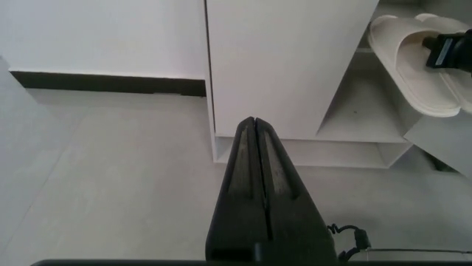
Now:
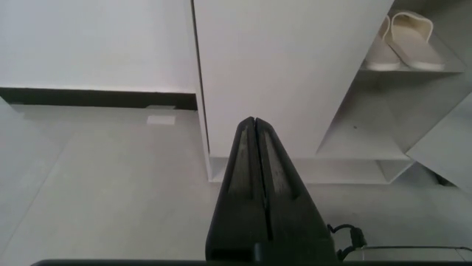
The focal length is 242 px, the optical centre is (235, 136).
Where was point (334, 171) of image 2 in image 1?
[334, 155]
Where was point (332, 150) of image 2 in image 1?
[332, 132]
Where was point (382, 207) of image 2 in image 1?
[380, 190]
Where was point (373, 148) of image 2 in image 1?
[372, 131]
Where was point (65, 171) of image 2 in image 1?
[78, 150]
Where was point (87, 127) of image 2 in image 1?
[98, 111]
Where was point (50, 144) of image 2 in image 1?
[63, 126]
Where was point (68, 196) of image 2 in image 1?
[81, 174]
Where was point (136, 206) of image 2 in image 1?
[145, 183]
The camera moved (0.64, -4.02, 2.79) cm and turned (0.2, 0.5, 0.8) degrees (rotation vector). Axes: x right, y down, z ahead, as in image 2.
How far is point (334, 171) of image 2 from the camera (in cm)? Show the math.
Same point in image 1: (334, 155)
Lens distortion: small
Without the rotation = (334, 155) rotated by (-0.2, -0.5, -0.8) degrees = (332, 154)
Parallax in y = 154 - 171 = -17 px
Pixels from centre = 154 - 136 = 18 px
Depth = (focal length × move down - pixels from centre × move ahead) / parallax = (242 × (-4.02) - 18 × 2.79) / (-17) = (-972.84 - 50.22) / (-17) = -1023.06 / (-17) = 60.2 cm
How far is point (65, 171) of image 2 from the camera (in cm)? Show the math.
Same point in image 1: (78, 150)
Lens distortion: small
Without the rotation = (78, 150) rotated by (-0.2, -0.5, -0.8) degrees = (75, 153)
Parallax in y = 153 - 171 = -18 px
Pixels from centre = 153 - 136 = 17 px
Depth = (focal length × move down - pixels from centre × move ahead) / parallax = (242 × (-4.02) - 17 × 2.79) / (-18) = (-972.84 - 47.43) / (-18) = -1020.27 / (-18) = 56.7 cm
